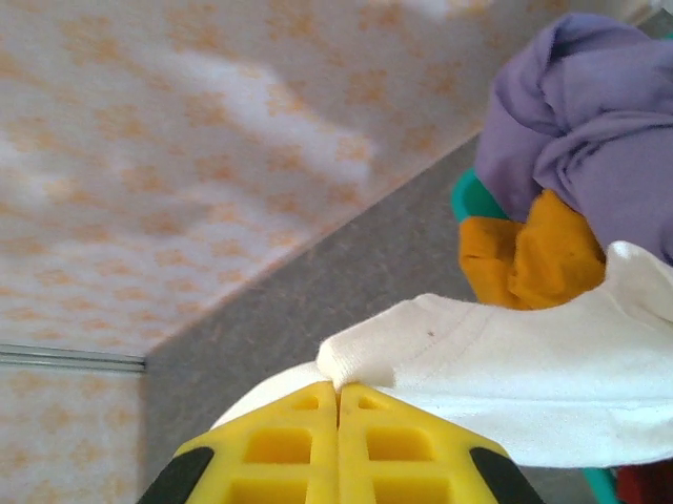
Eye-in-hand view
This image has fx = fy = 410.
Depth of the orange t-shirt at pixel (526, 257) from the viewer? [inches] about 13.7 inches
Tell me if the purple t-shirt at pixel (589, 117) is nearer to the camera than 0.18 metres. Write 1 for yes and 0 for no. 0
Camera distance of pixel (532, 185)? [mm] about 399 millimetres
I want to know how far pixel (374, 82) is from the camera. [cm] about 48.4 centimetres
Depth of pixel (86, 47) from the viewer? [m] about 0.381 metres
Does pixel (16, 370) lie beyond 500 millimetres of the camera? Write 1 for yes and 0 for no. 1
